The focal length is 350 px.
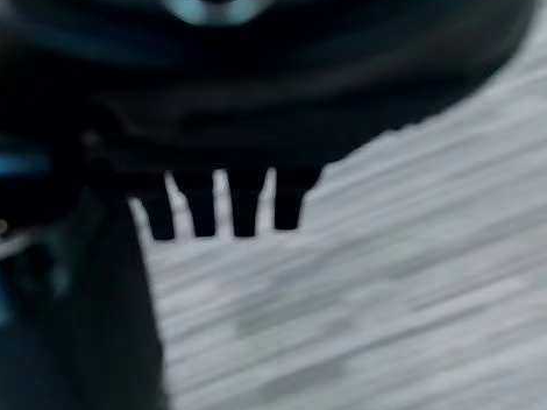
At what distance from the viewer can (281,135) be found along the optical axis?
0.212 feet

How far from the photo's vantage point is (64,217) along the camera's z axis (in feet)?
0.189

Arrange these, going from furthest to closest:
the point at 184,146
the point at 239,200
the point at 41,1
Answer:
the point at 239,200
the point at 184,146
the point at 41,1

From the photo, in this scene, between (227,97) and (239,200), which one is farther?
(239,200)

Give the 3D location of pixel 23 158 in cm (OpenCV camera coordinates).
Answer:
(-4.3, -0.8, 5.7)

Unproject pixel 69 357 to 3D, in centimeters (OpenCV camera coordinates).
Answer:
(-3.8, 2.8, 5.9)

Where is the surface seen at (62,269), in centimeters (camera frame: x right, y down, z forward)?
(-3.6, 1.1, 5.6)

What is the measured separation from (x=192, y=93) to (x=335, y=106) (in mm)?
23

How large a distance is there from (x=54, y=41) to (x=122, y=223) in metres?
0.038

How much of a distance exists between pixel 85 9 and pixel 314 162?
0.048 m

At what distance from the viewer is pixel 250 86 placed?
52mm

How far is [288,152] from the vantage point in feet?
0.230

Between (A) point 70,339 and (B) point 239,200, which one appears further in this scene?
(B) point 239,200

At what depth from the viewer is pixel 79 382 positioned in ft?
0.203

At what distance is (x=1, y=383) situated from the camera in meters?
0.053

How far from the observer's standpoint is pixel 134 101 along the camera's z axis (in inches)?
2.06

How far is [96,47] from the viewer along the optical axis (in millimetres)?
45

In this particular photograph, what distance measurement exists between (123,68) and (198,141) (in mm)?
19

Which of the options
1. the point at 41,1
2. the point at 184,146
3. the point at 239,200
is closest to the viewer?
the point at 41,1

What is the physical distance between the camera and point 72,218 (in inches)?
2.30
